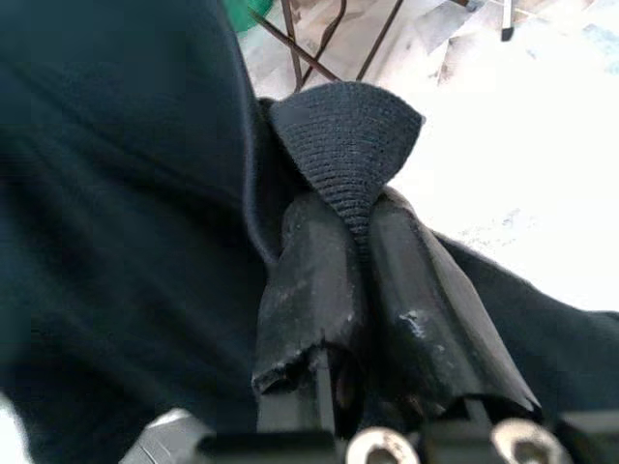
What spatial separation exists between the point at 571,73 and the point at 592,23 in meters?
0.196

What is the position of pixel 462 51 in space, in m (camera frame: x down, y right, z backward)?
(-0.578, 0.508, -1.265)

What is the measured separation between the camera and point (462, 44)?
126.4 cm

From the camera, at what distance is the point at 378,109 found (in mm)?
75

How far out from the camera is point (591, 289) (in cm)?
70.3

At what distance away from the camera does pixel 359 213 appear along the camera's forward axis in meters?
0.068

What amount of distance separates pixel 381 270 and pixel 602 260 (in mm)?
852

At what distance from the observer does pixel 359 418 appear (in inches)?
2.70

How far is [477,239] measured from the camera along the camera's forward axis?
891 millimetres

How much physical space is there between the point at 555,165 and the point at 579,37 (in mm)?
448

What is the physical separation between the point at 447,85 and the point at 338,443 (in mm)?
1342

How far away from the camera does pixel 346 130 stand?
7.3 cm

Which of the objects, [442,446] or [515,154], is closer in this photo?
[442,446]

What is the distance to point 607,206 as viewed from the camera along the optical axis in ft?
2.518

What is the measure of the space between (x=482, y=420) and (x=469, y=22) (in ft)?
4.836

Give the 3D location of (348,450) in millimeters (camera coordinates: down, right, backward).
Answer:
(36, 7, -62)

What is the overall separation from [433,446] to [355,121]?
0.058 m

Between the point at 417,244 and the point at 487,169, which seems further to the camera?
the point at 487,169

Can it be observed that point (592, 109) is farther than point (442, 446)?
Yes

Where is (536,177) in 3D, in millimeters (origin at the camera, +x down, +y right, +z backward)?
(-117, 528, -891)

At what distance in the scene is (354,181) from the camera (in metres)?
0.070
